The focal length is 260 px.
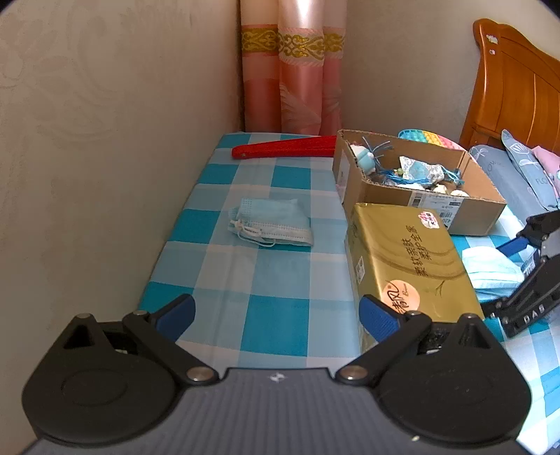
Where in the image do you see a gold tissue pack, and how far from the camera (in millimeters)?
(409, 259), 191 millimeters

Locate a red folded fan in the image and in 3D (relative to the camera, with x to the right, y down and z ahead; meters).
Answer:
[283,147], at (0.011, -0.145, 0.417)

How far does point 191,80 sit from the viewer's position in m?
0.296

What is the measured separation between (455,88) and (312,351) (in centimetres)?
130.3

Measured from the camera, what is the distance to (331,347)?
20.3cm

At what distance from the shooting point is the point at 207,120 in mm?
388

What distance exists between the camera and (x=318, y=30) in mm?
377

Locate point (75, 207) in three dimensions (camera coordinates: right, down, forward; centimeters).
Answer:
(-13.8, -1.9, 13.9)

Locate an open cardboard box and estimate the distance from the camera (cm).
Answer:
[413,182], 29.8 cm

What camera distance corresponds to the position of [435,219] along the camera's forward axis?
227 mm

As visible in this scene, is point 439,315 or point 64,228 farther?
point 439,315

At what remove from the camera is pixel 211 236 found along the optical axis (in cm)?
29.3

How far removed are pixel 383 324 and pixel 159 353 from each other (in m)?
0.087

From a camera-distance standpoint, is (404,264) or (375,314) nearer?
(375,314)

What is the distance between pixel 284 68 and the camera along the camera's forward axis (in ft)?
1.520

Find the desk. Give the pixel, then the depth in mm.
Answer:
(276, 280), 253 mm

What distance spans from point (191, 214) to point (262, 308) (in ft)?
0.529

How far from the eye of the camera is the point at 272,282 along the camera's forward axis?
0.250 metres

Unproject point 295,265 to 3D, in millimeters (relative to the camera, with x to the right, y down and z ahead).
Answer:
(19, 31, 265)

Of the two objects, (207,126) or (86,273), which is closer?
(86,273)

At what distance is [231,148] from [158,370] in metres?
0.433
